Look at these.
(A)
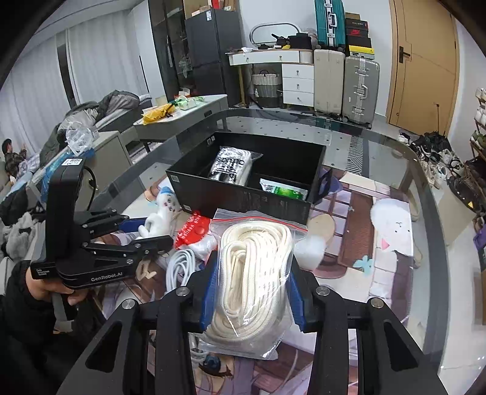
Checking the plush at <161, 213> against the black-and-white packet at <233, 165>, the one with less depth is the plush.
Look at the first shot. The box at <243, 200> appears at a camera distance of 19 centimetres.
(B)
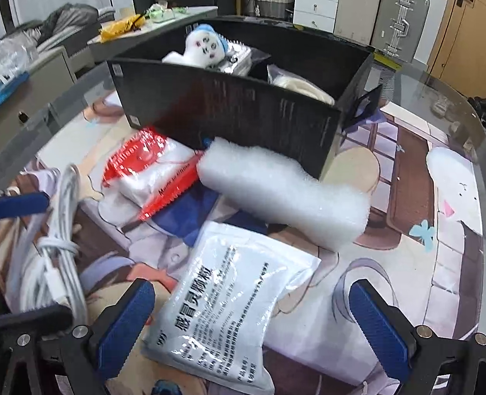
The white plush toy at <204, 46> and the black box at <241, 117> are 10 centimetres apart.
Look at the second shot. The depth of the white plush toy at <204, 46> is 16 centimetres.
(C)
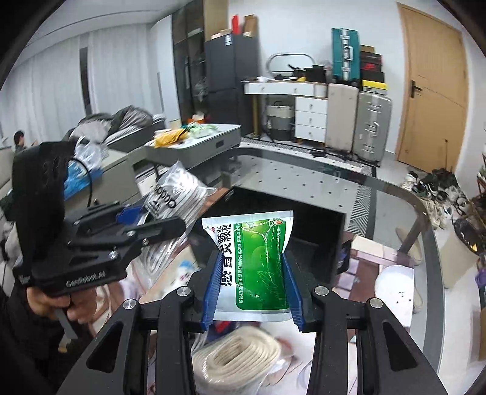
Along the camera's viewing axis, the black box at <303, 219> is 25 centimetres out.
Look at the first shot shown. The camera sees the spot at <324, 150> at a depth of 21 centimetres.
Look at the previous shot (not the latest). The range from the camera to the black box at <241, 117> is 12 centimetres.
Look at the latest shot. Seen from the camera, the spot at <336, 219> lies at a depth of 23 centimetres.
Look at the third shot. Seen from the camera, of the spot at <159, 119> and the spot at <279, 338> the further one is the spot at <159, 119>.
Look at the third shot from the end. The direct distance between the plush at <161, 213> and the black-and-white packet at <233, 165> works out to 12 centimetres.
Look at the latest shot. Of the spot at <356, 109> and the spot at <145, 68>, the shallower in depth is the spot at <356, 109>.
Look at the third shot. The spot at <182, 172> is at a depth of 16 centimetres.
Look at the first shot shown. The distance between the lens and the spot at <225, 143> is 28 centimetres.
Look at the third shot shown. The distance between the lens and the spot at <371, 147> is 148 centimetres.
